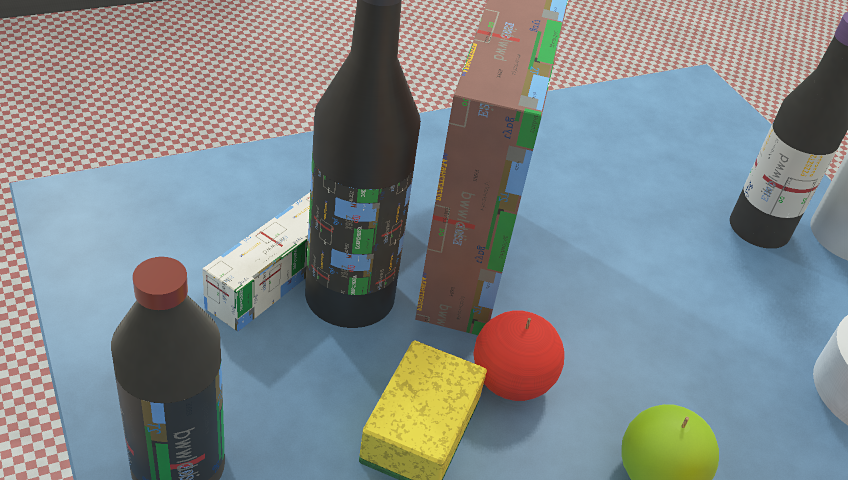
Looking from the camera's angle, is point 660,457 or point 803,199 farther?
point 803,199

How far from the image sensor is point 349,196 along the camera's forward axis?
2.269ft

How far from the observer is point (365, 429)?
0.671 m

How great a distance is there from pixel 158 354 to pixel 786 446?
19.23 inches

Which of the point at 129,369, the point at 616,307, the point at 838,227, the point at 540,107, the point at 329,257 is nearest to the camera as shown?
the point at 129,369

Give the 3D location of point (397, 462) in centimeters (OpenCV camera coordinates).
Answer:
(-1.9, 15.6, 67.8)

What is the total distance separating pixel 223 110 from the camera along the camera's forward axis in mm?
2053

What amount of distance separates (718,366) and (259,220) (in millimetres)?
417

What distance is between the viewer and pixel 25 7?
220.0cm

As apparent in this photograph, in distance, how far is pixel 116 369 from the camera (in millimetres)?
577

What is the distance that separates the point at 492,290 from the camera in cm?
76.1

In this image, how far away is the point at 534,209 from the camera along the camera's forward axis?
3.031 feet

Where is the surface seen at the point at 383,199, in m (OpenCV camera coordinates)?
(-0.029, -0.029, 0.698)

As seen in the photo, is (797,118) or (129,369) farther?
(797,118)

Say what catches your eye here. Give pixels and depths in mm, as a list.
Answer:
- box [487, 159]: 677 mm

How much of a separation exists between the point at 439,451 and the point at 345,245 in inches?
6.65

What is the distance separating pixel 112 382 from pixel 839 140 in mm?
637

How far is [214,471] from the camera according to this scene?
65.9cm
